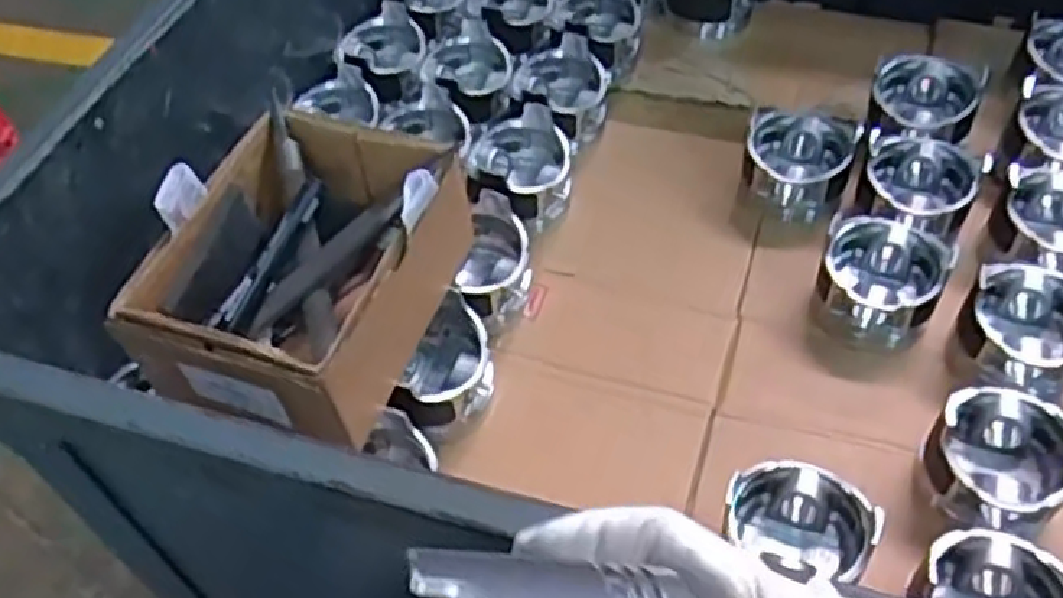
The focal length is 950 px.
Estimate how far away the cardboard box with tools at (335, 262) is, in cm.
62.7
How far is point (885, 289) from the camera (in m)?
0.678
